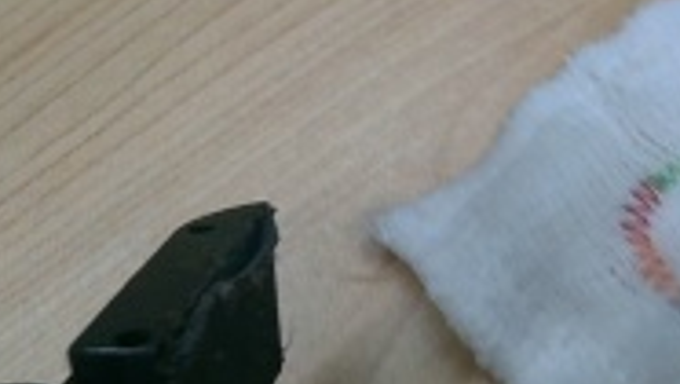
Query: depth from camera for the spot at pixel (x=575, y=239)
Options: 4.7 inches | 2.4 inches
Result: 4.7 inches
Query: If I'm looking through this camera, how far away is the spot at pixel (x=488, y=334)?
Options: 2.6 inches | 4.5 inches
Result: 4.5 inches
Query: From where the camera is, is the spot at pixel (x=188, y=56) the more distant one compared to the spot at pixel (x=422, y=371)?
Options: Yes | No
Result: Yes
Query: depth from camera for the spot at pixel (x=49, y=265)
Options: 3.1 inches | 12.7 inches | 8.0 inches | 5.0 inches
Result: 5.0 inches
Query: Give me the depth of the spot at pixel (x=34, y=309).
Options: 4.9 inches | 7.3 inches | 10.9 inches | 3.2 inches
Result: 4.9 inches
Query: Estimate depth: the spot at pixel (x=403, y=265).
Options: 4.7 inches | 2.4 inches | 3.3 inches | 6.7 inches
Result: 4.7 inches
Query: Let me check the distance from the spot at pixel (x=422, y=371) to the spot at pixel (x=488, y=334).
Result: 0.4 inches.
